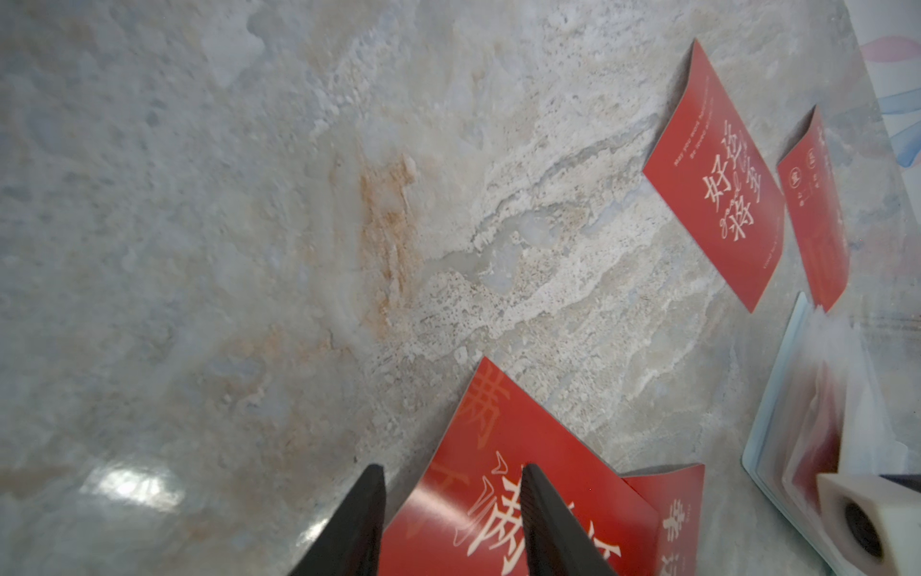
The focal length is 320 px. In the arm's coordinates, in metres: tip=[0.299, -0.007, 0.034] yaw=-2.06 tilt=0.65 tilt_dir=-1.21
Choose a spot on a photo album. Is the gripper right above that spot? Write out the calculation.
Photo album: at (778, 423)
Spot straight below the gripper: (425, 443)
Gap right in the picture ≈ 0.264 m
Gap up in the picture ≈ -0.037 m (as if seen from straight overhead; perspective puts the point's pixel above the landing spot)
Picture right, in the arm's axes = (cos(yaw), sin(yaw)) = (cos(-2.06), sin(-2.06)) = (-0.470, -0.883)
Picture up, in the arm's axes = (-sin(yaw), cos(yaw)) = (0.883, -0.470)
Move = gap right × picture right + gap up × picture up = 0.264 × (-0.470, -0.883) + (-0.037) × (0.883, -0.470) = (-0.157, -0.216) m
Target = tip + move = (0.299, -0.007) + (-0.157, -0.216) = (0.142, -0.223) m
Distance to move = √((-0.157)² + (-0.216)²) = 0.267 m
Lined up (within 0.02 m)? 0.267 ≥ 0.02, so no
